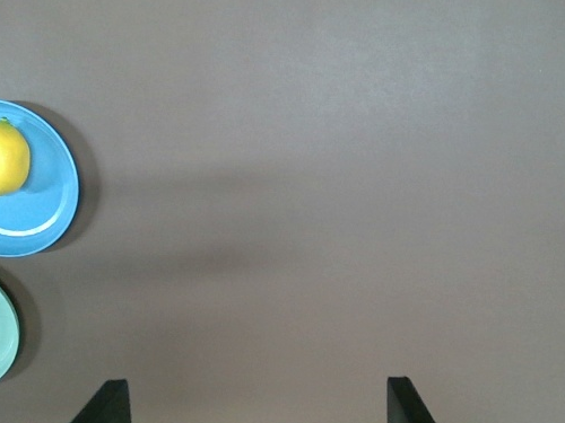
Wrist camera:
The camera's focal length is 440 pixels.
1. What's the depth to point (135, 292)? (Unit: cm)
59.8
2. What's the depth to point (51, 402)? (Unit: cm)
63.1
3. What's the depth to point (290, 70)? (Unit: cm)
54.0
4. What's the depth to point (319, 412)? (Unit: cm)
62.7
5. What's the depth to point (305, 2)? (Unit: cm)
52.5
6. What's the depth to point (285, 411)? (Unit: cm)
62.8
